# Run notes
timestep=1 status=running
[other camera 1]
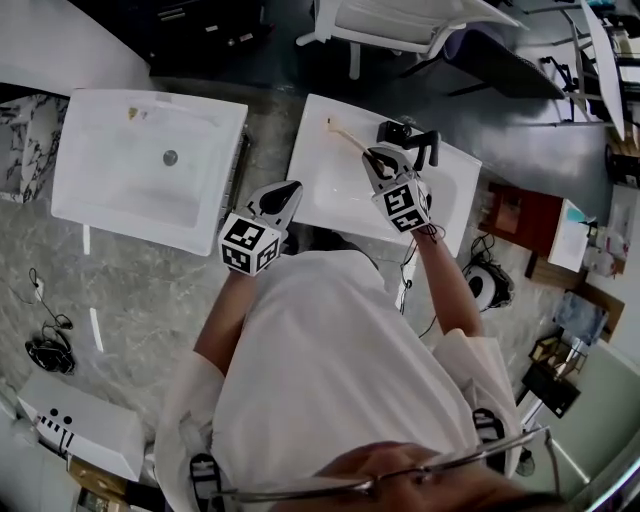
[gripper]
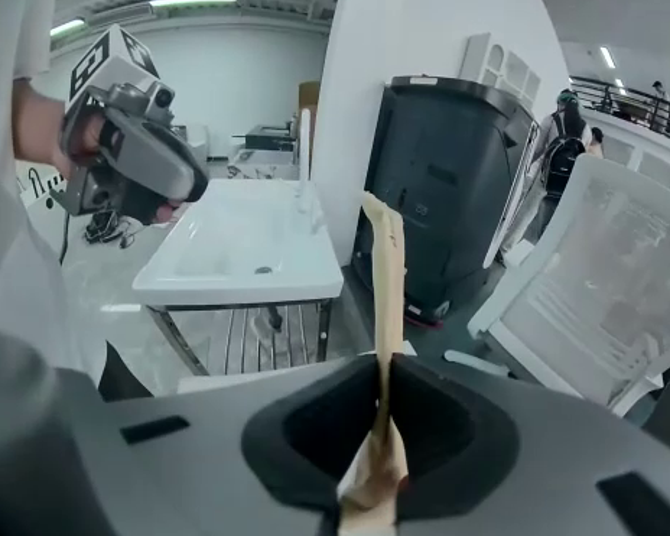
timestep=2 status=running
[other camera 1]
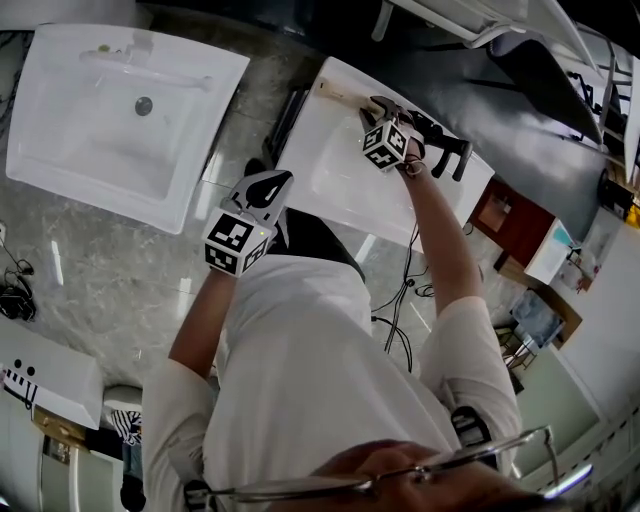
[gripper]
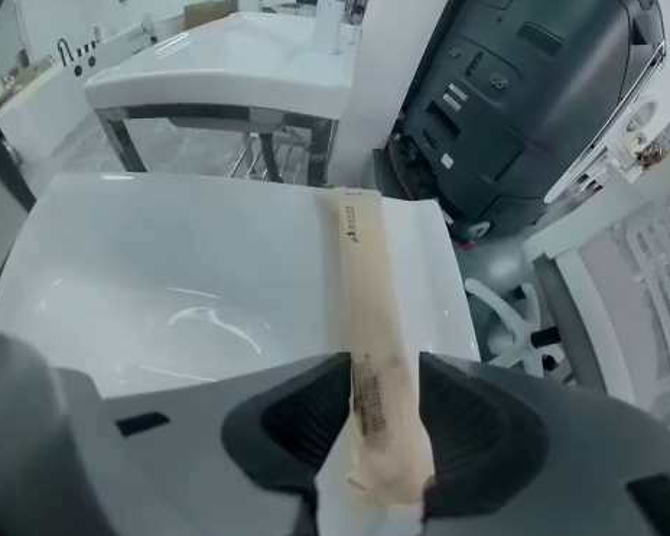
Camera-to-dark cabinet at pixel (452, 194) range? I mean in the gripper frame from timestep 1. Roughly 25.6 inches.
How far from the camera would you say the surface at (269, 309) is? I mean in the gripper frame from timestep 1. 35.3 inches.
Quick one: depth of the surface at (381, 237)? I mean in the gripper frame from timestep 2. 5.5 inches, roughly.
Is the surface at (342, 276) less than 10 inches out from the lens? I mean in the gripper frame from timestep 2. yes
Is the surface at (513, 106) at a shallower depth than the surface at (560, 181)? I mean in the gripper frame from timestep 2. yes
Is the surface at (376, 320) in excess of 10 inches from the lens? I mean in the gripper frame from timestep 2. no
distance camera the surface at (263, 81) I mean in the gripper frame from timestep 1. 120.1 inches from the camera.
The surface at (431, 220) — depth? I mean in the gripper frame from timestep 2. Approximately 6.6 inches.
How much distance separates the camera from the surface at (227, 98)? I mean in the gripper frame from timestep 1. Looks like 125.6 inches.
